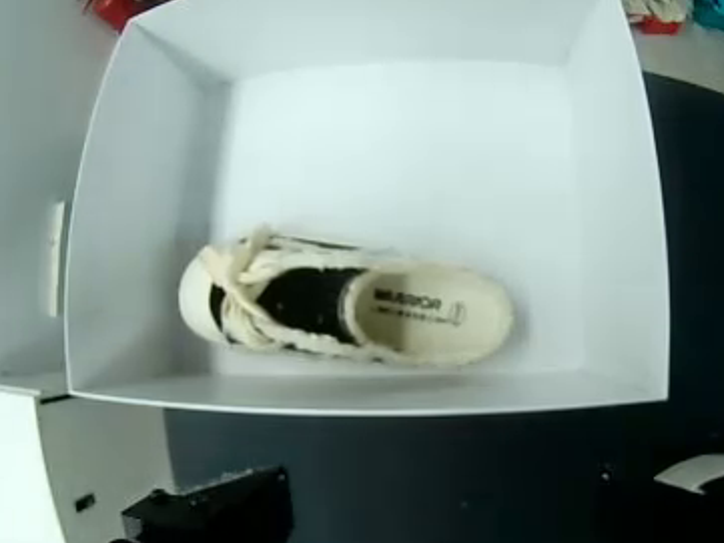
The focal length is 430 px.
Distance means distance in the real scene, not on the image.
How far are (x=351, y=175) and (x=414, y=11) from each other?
0.498ft

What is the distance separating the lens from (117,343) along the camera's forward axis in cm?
30.1

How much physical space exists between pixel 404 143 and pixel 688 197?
0.27 meters

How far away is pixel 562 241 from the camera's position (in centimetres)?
32.4

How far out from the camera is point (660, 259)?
0.601 ft

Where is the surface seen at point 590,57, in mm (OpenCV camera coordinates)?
(170, -179, 272)

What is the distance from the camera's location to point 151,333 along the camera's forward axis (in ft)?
1.13

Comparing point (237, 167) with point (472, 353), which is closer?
point (472, 353)

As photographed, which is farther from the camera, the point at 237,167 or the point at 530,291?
the point at 237,167

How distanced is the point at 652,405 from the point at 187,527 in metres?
0.37

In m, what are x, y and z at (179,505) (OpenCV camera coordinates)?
(-0.041, 0.047, 0.074)

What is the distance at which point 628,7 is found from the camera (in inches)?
39.43

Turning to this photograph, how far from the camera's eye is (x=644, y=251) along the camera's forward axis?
203 millimetres

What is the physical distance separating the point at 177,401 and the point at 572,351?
295 millimetres

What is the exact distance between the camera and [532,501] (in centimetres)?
30.1

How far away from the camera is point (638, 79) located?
0.20 m

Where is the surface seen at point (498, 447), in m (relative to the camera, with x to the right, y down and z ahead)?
(0.109, 0.144, 0.313)

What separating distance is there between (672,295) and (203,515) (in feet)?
1.26

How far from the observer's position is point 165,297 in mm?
366

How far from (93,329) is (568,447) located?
39.6cm
